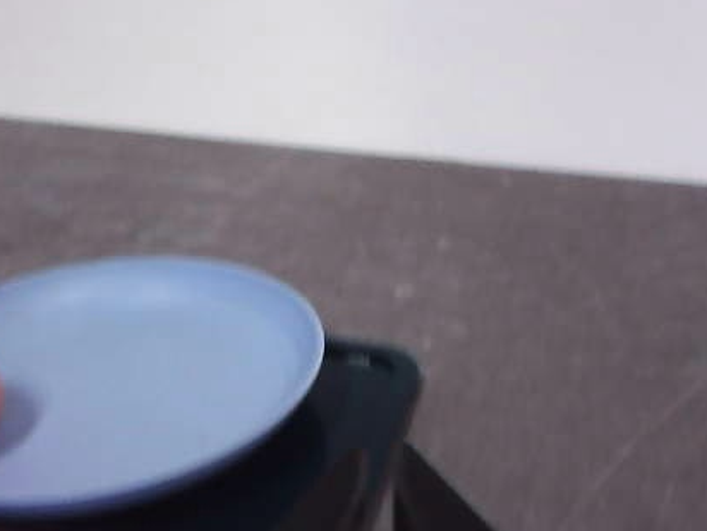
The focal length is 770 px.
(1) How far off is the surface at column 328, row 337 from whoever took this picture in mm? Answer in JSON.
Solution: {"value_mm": 421}
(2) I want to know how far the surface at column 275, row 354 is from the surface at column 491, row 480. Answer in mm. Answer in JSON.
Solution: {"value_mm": 123}
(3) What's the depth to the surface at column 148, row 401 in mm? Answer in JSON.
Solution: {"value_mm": 363}
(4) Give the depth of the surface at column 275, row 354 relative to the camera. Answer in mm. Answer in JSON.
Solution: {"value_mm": 387}
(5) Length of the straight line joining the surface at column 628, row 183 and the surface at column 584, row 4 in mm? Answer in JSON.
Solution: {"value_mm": 160}
